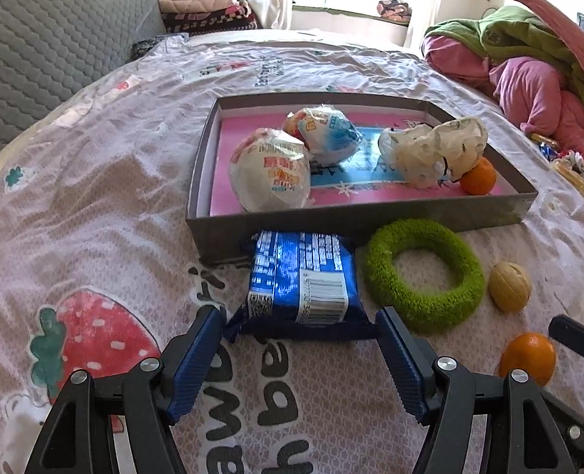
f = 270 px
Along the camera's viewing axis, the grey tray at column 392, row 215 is 15.4 centimetres out.
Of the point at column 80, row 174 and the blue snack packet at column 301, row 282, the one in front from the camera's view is the blue snack packet at column 301, row 282.
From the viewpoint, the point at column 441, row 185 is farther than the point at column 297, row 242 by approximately 7.8 centimetres.
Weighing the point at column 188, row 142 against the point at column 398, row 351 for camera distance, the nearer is the point at column 398, row 351.
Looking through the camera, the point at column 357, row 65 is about 54.3 centimetres away.
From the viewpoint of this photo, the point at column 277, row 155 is 14.9 centimetres away.
